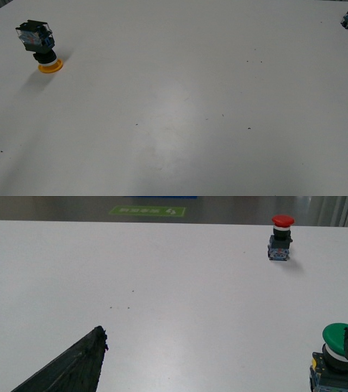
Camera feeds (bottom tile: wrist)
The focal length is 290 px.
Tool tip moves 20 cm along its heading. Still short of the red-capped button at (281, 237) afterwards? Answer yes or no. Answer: Yes.
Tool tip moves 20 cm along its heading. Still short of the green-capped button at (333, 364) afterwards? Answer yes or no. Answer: No.
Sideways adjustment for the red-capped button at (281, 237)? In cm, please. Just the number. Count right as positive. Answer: 13.7
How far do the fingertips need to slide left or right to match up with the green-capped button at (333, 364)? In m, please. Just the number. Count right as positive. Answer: 0.111
